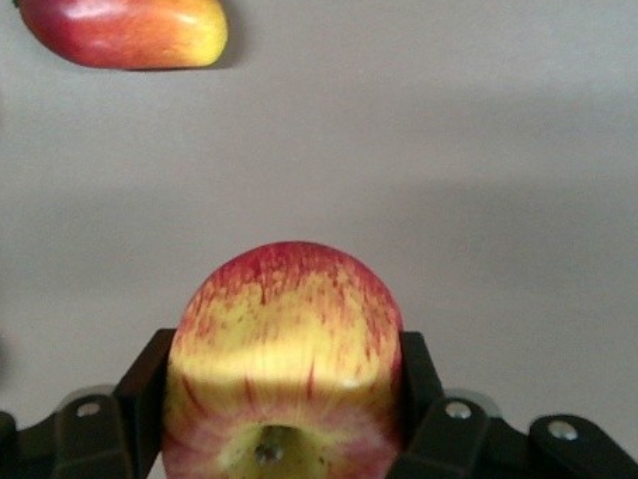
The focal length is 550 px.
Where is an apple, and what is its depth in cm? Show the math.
Location: (284, 358)
Edges: (167, 370), (401, 370)
Size in pixels = 401 - 167 = 234 px
True size: about 5.7 cm
Depth = focal length * true size / size in pixels = 550 * 5.7 / 234 = 13.4 cm
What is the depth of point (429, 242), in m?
0.375
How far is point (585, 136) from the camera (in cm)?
36.4
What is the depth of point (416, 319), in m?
0.384
